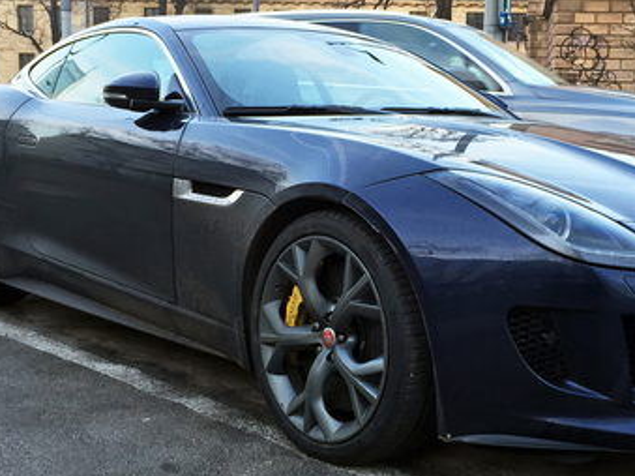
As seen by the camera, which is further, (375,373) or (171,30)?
(171,30)

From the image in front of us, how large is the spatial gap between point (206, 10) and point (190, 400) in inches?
2535

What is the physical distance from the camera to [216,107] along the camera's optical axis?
3343 mm

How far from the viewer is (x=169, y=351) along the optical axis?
13.2 ft

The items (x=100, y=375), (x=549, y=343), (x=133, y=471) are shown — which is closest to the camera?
(x=549, y=343)

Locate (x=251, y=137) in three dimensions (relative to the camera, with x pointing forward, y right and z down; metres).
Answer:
(3.09, -0.21, -0.32)

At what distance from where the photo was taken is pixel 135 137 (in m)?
3.49

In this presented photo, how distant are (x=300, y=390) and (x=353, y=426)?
27 centimetres

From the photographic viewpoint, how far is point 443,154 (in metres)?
2.70

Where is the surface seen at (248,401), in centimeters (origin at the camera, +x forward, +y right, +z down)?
(336, -24, 56)

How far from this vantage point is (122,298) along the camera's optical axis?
3586 mm

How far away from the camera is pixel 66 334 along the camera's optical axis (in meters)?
4.29

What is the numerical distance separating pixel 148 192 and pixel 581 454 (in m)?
1.74

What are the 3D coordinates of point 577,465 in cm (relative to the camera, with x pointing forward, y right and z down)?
(274, 75, 66)

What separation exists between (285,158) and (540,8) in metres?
42.8

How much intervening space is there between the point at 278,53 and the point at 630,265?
1.90m

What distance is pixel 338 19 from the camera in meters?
6.40

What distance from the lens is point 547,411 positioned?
2.34 metres

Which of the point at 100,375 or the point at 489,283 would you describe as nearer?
the point at 489,283

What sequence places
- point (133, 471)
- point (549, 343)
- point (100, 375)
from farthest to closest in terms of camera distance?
point (100, 375), point (133, 471), point (549, 343)

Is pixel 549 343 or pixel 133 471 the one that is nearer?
pixel 549 343

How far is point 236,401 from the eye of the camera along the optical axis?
3.36 meters

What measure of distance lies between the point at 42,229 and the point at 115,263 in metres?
0.59
